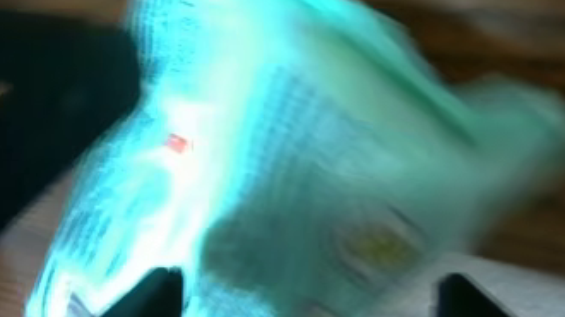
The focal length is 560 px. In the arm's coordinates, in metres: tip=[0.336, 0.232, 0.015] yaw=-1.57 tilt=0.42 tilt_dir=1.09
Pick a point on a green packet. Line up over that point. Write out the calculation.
Green packet: pixel (302, 168)
Where the gripper would land: (317, 291)
Error right in the picture ≈ -0.003 m
Error up in the picture ≈ 0.023 m
Picture right, in the arm's axes = (cos(yaw), sin(yaw)) = (cos(-1.57), sin(-1.57)) = (0.001, -1.000)
Picture up, in the arm's axes = (-sin(yaw), cos(yaw)) = (1.000, 0.001)
Move = error right × picture right + error up × picture up = -0.003 × (0.001, -1.000) + 0.023 × (1.000, 0.001) = (0.023, 0.003) m
Target = tip + move = (0.336, 0.232) + (0.023, 0.003) = (0.359, 0.235) m
Length of the move = √(0.023² + 0.003²) = 0.023 m
Already lined up (within 0.02 m)? 0.023 ≥ 0.02, so no
